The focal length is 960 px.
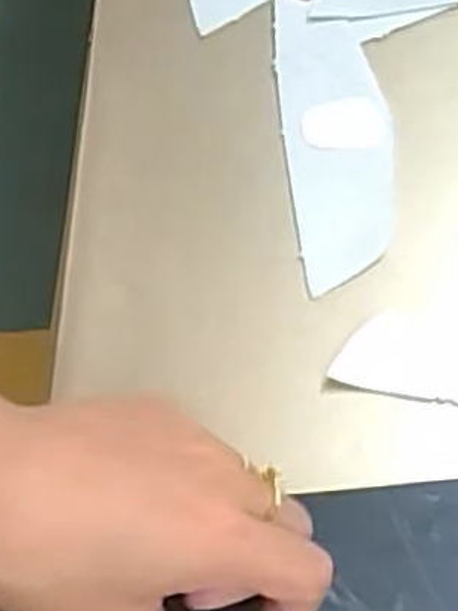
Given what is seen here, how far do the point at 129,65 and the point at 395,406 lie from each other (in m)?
0.253

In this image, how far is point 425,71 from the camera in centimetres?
50.4

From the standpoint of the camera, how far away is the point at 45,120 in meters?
1.514

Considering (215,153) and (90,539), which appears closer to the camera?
(90,539)

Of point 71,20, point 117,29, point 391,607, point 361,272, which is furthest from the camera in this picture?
point 71,20

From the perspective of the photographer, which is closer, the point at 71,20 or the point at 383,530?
the point at 383,530

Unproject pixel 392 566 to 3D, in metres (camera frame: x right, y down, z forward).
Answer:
(0.060, 0.095, 0.351)

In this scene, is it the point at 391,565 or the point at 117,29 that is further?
the point at 117,29

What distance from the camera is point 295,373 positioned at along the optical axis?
416 millimetres

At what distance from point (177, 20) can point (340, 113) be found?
0.121 m

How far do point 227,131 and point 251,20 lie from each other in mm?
79

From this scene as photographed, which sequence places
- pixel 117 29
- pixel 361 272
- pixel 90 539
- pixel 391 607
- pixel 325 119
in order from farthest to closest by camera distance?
pixel 117 29
pixel 325 119
pixel 361 272
pixel 391 607
pixel 90 539

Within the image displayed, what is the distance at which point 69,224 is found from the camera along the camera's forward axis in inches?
19.12

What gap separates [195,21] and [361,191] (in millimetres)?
157

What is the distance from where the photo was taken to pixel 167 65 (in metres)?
0.533

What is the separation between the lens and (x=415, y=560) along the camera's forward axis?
1.154 feet

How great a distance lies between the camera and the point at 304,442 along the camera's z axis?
40.3 cm

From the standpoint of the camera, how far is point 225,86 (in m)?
0.513

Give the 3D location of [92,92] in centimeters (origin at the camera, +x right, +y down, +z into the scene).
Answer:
(-7.6, -11.9, 53.1)

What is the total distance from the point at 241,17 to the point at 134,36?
0.062 m

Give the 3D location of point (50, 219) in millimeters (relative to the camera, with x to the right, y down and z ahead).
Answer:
(-275, -133, 1491)

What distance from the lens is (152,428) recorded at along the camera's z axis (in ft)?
0.997
